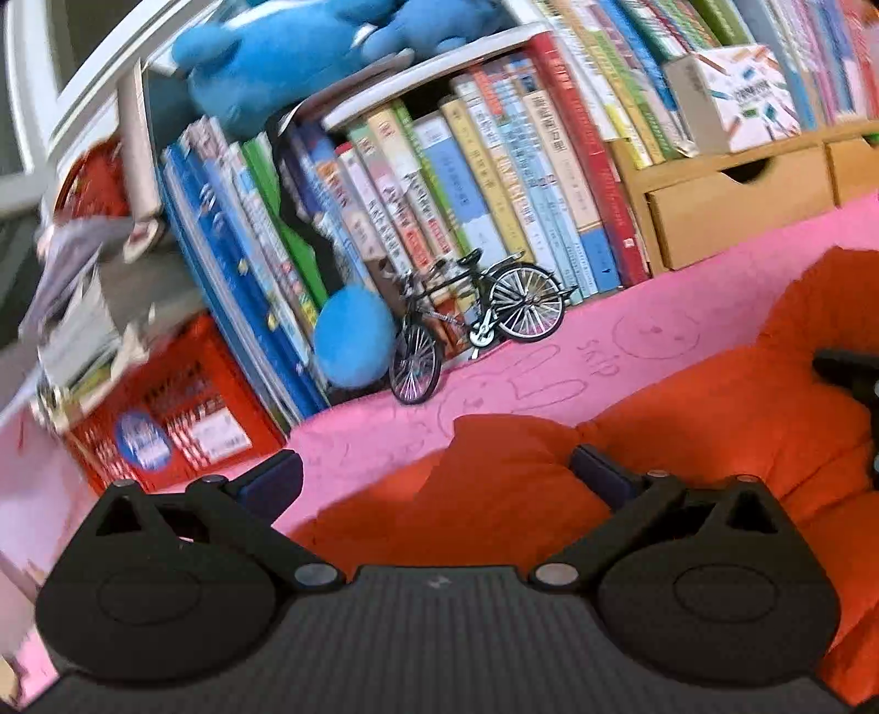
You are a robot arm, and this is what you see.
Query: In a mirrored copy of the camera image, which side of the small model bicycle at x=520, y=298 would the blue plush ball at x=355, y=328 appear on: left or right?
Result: Right
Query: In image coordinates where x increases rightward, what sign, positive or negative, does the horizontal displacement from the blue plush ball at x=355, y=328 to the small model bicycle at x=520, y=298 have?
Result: Positive
